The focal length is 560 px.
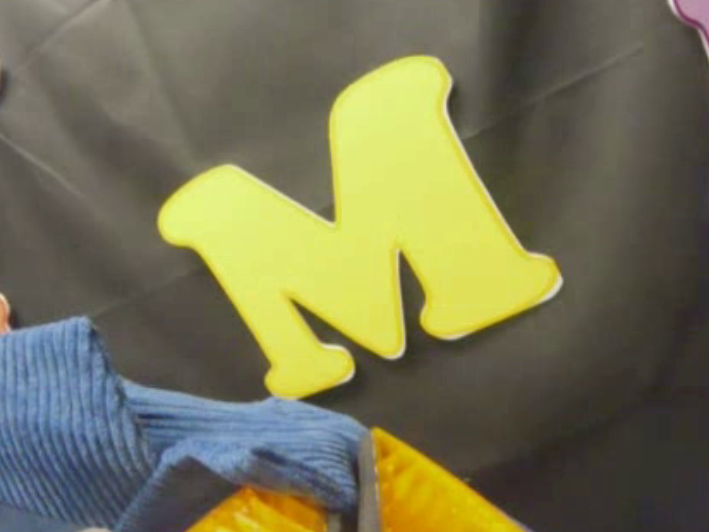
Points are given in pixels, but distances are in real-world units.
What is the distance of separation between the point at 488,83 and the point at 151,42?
39.4 centimetres

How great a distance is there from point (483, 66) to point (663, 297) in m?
0.313

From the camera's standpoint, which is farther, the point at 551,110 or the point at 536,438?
the point at 536,438

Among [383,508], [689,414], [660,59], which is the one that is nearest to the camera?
[383,508]

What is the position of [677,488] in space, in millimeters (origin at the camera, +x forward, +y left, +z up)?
(538, -393, -319)

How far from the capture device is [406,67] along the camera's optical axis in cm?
49.2

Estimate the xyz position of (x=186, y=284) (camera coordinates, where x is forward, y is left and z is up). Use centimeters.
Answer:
(60.8, 19.2, -2.6)

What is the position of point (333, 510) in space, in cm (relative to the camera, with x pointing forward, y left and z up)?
(10.6, 0.4, -5.9)

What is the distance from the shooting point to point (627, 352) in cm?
50.1

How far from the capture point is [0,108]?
2.086ft

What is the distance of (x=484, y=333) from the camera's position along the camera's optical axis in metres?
0.529

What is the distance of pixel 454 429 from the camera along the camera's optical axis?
558 millimetres

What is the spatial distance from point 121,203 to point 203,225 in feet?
0.404

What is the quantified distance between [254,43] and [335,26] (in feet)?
0.303

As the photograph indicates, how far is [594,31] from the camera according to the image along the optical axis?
44.1 cm

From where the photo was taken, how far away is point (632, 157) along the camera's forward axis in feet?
1.506

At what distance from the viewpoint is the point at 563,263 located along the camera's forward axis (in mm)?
497

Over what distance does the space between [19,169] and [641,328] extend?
2.603ft

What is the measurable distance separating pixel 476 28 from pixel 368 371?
41.0 cm

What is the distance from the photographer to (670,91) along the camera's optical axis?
433 mm

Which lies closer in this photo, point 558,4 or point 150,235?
point 558,4

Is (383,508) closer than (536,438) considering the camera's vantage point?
Yes

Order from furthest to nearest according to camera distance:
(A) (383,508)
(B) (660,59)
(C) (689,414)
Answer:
(C) (689,414)
(B) (660,59)
(A) (383,508)
